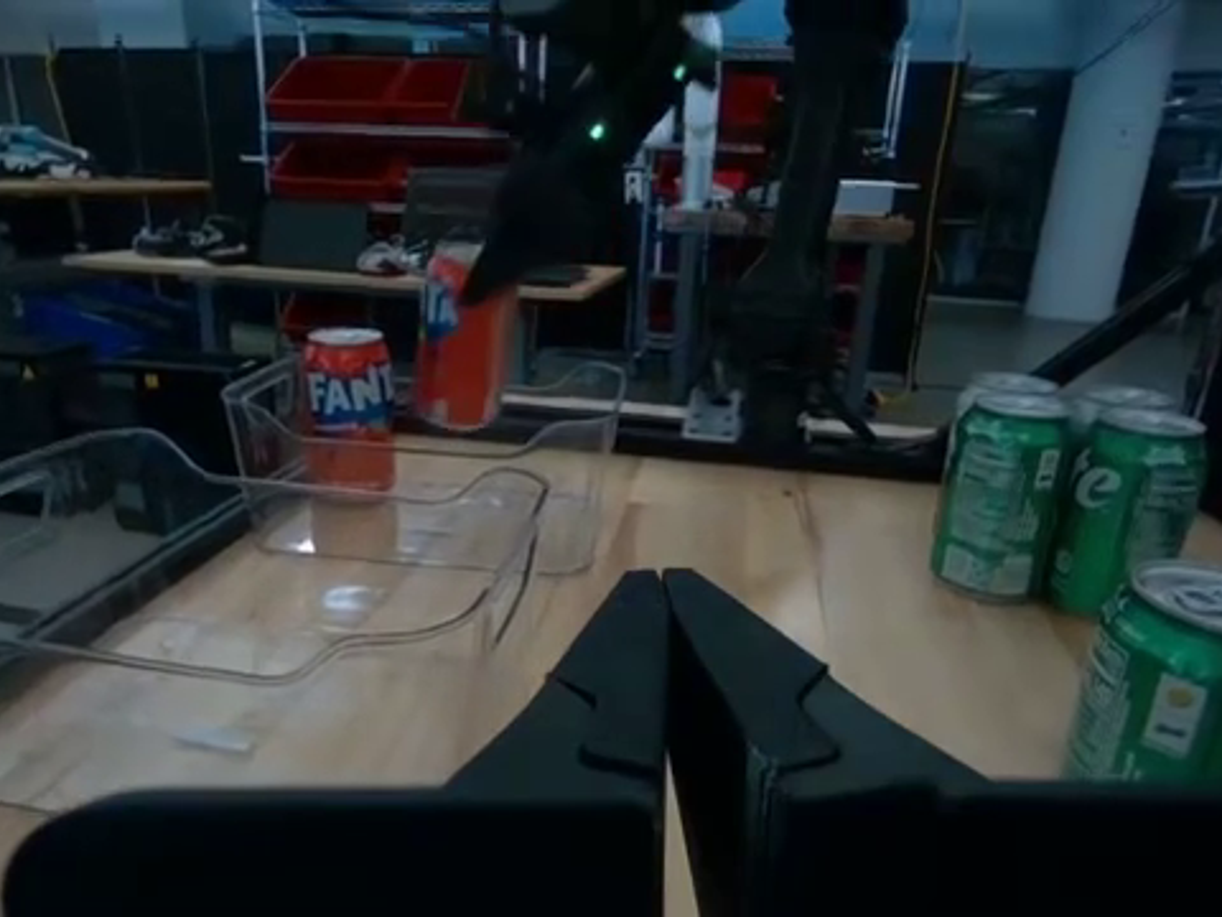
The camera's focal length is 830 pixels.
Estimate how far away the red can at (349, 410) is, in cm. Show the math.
Actual size ≈ 6.1 cm
Edge pixels: (309, 410), (393, 410)
Size in pixels = 393 − 309 = 84 px
Depth = focal length × actual size ÷ size in pixels = 830 × 6.1 ÷ 84 = 60.3 cm
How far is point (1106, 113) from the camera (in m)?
4.411
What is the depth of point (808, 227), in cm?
69.4
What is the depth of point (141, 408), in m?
2.617
